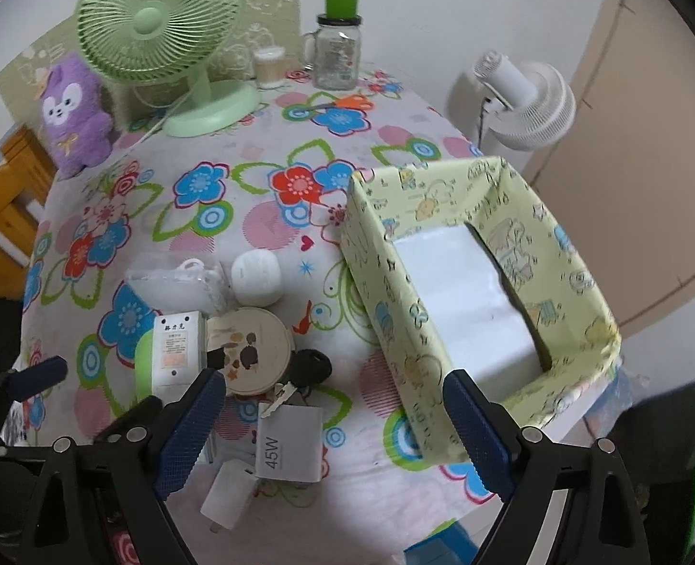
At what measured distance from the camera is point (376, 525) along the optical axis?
17.1 centimetres

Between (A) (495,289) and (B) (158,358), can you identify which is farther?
(A) (495,289)

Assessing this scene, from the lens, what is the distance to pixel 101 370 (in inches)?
8.05

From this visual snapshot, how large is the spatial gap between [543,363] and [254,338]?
265 mm

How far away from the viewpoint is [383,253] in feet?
0.56

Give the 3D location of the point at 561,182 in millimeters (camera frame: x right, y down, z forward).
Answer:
(940, -441, 986)

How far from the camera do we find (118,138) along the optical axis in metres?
0.38

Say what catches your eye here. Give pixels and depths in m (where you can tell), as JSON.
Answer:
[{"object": "purple plush toy", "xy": [75, 112]}, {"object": "black key", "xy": [312, 369], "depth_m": 0.219}, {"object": "small jar", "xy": [269, 66], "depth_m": 0.401}, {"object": "smaller white plug", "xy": [228, 493], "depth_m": 0.148}, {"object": "white fan", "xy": [527, 102], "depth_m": 0.534}, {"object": "green fan", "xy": [158, 26]}]

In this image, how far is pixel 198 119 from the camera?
358 mm

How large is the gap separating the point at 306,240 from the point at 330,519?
0.825 ft

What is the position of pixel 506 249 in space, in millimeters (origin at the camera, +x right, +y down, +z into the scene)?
(149, -31, 247)

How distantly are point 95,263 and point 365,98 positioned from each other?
18.52 inches

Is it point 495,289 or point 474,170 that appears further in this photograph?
point 495,289

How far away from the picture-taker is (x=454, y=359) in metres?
0.23

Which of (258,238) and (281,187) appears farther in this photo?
(281,187)

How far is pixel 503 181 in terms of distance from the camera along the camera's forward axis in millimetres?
228

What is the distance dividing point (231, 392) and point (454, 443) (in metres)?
0.17

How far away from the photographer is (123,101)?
0.36 m
